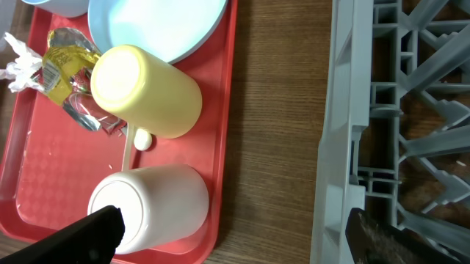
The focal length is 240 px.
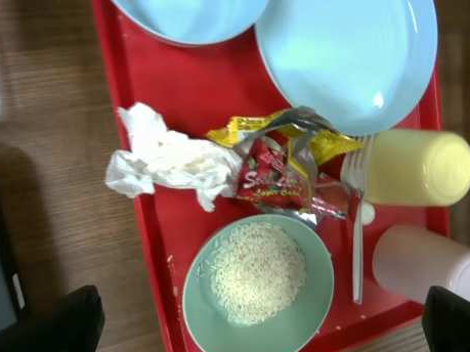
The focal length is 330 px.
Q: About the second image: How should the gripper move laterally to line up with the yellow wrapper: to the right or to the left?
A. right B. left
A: A
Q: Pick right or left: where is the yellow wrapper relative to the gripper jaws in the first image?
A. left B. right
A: A
